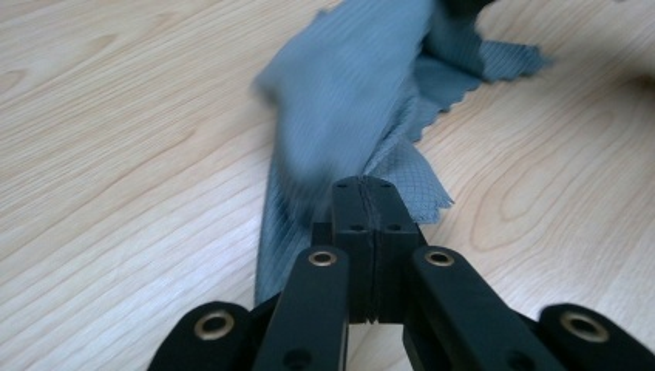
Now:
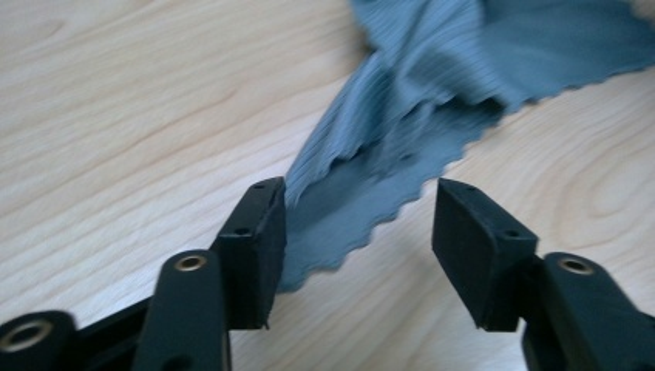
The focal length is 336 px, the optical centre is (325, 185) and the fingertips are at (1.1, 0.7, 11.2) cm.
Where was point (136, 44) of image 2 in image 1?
[97, 90]
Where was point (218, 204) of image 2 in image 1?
[187, 238]
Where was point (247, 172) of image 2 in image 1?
[211, 205]
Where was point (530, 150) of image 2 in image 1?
[455, 165]
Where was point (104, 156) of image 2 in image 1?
[78, 203]
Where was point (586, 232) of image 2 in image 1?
[496, 235]
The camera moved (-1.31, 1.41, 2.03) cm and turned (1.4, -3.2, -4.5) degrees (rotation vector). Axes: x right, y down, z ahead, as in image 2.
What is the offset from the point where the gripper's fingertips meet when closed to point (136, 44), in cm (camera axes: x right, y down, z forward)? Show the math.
Same point in image 1: (97, 90)
Lens distortion: small
With the camera's turn undone = (97, 90) rotated by (-1.4, 3.2, 4.5) degrees = (132, 86)
Parallax in y = 86 - 44 = 42 px
Pixels from centre = 86 - 185 = -99 px
Depth = (focal length * move down - pixels from centre * move ahead) / parallax = (336 * 1.41 - (-99) * 2.03) / 42 = (473.76 - (-200.97)) / 42 = 674.73 / 42 = 16.1 cm
Right of the camera ≈ -9.2 cm
Down from the camera ≈ -6.8 cm
Offset = (right, down, depth) - fingertips = (-9.2, -6.8, 16.1) - (1.1, 0.7, 11.2) = (-10.3, -7.5, 4.9) cm
Would closing now pinch that exact spot? no
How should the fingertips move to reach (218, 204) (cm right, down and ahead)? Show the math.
Same point in image 1: (187, 238)
Lens distortion: small
With the camera's turn undone = (187, 238) rotated by (-1.4, 3.2, 4.5) degrees = (204, 235)
Parallax in y = 235 - 204 = 31 px
Pixels from centre = 235 - 185 = 50 px
Depth = (focal length * move down - pixels from centre * move ahead) / parallax = (336 * 1.41 - 50 * 2.03) / 31 = (473.76 - 101.5) / 31 = 372.26 / 31 = 12.0 cm
Right of the camera = (x - centre x) * depth / focal length = (218 - 325) * 12.0 / 336 = -3.8 cm
Down from the camera = (y - centre y) * depth / focal length = (204 - 185) * 12.0 / 336 = 0.7 cm
Offset = (right, down, depth) - fingertips = (-3.8, 0.7, 12.0) - (1.1, 0.7, 11.2) = (-4.9, 0.0, 0.8) cm
Would closing now pinch that exact spot? maybe
